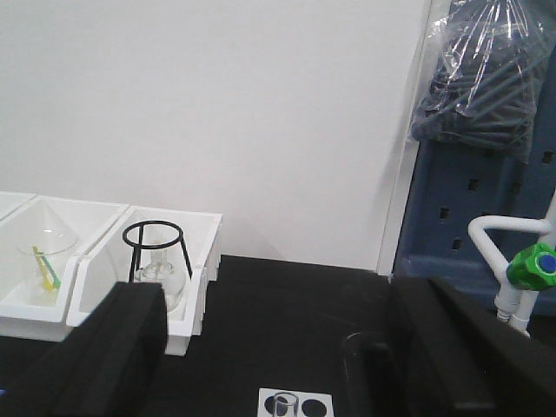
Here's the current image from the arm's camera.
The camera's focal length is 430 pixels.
Input: Tell me how far into the scene the surface at column 276, row 130 sits, measured from the camera.
Output: about 726 millimeters
Input: is the camera less than 200 millimeters away from the surface at column 461, row 294
Output: yes
Input: Which of the surface at column 315, row 204 and the surface at column 172, row 329 is at the greater distance from the camera?
Output: the surface at column 315, row 204
